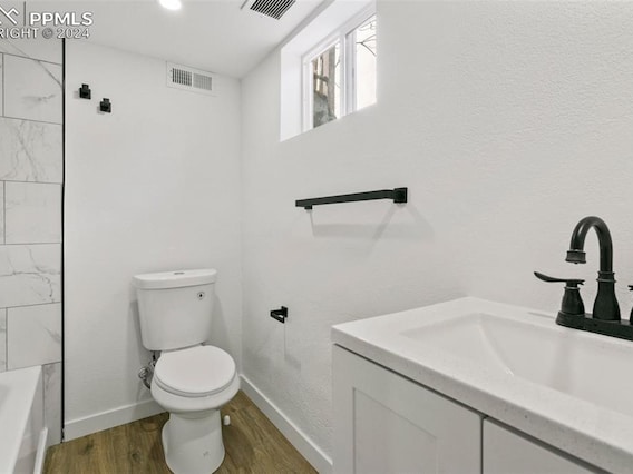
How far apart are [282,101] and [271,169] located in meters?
0.38

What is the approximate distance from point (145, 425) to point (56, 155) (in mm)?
1582

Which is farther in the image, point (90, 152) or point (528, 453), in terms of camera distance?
point (90, 152)

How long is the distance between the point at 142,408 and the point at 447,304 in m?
1.96

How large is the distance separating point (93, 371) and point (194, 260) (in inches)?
32.3

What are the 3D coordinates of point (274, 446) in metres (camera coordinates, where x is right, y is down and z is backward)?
(-0.22, 1.08, -1.72)

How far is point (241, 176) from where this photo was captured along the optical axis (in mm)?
2339

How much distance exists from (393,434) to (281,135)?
1.64 metres

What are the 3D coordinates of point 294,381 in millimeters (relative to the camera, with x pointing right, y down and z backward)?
(-116, 759, -1757)

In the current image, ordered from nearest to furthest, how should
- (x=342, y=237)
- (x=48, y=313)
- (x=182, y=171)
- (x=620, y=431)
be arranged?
(x=620, y=431), (x=342, y=237), (x=48, y=313), (x=182, y=171)

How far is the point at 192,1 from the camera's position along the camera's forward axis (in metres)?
1.52

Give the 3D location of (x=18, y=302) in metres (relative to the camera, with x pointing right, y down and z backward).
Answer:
(-1.50, 0.33, -1.65)

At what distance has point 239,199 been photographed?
2335 millimetres

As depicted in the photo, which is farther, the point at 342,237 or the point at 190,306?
the point at 190,306

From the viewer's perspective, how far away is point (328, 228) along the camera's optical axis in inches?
60.6

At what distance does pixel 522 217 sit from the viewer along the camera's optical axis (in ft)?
2.85

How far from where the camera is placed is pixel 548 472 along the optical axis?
0.38m

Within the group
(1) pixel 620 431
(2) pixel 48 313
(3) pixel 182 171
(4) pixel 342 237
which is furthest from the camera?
(3) pixel 182 171

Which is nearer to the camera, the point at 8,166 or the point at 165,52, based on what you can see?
the point at 8,166

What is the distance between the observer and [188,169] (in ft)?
7.05

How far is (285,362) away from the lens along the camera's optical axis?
1.84 meters

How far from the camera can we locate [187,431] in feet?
5.01

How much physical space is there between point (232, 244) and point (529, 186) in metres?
1.85
